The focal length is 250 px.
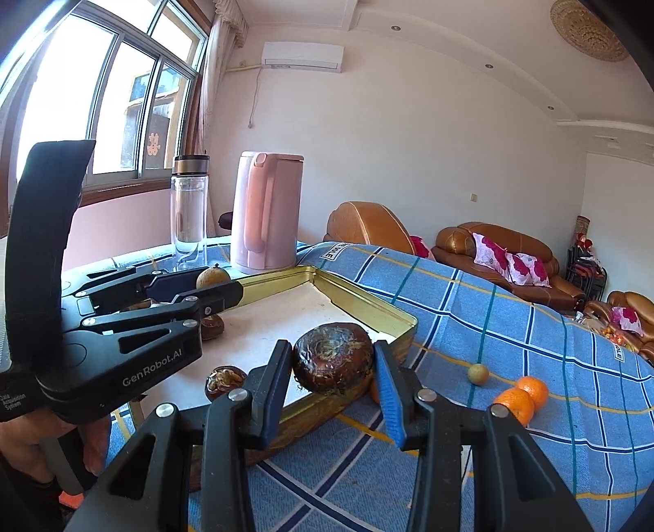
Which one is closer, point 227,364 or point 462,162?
point 227,364

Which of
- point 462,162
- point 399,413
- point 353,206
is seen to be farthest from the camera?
point 462,162

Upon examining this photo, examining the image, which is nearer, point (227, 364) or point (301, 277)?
point (227, 364)

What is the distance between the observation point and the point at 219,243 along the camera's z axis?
513mm

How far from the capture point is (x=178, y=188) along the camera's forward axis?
31.9 cm

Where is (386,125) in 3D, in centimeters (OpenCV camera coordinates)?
(56.0, -155.5, 211.7)

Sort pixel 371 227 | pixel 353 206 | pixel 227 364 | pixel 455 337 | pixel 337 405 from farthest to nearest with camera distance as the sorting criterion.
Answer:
1. pixel 353 206
2. pixel 371 227
3. pixel 455 337
4. pixel 227 364
5. pixel 337 405

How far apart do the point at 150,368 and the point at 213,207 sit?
2.604 m

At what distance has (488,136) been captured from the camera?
2.133 metres

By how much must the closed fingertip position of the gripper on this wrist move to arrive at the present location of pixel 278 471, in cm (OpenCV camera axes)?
(-3.7, 9.7, 0.9)

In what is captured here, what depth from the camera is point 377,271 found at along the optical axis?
1.422ft

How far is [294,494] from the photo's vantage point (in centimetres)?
12.1

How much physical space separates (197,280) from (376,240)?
116.6 centimetres

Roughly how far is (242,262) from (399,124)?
2.435m

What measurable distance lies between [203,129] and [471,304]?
233.1cm

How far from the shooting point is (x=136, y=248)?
1.187 m

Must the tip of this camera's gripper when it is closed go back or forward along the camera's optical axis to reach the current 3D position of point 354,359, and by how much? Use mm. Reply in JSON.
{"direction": "back", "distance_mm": 24}

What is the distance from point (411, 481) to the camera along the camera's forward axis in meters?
0.135

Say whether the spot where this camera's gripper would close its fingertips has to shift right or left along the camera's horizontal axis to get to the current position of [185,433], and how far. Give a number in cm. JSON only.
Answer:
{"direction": "left", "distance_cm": 4.8}

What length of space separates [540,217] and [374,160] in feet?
8.188

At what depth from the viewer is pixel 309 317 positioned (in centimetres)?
32.7

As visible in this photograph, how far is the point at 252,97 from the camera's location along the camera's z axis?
1914 millimetres

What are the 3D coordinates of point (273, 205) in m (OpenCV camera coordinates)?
(-0.097, -0.129, 0.406)

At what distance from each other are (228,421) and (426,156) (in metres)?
2.767

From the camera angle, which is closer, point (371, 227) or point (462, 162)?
point (371, 227)

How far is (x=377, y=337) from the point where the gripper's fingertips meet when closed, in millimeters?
184

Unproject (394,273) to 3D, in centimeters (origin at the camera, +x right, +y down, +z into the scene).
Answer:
(11.1, -1.5, 42.5)
